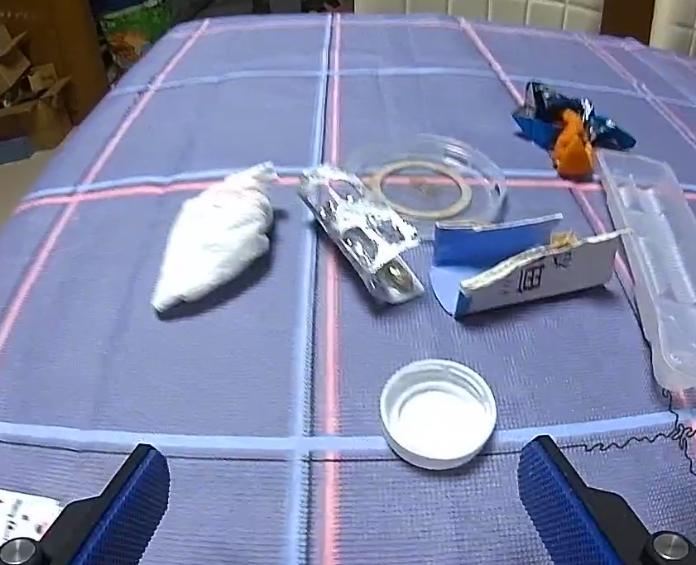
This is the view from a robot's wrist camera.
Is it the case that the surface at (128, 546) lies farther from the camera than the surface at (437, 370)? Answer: no
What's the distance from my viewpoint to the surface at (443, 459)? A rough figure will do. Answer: 16 cm
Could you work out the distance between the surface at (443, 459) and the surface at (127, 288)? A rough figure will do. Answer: 16 cm
